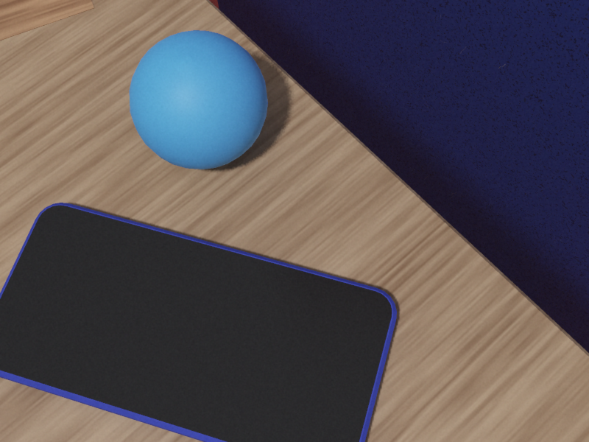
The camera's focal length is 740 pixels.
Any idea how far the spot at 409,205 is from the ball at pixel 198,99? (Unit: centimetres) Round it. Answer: Estimated: 10 cm.
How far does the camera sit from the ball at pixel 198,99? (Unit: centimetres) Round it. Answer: 28 cm, roughly.
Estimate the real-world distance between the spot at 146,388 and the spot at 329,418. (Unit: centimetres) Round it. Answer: Roughly 7 cm in a straight line.
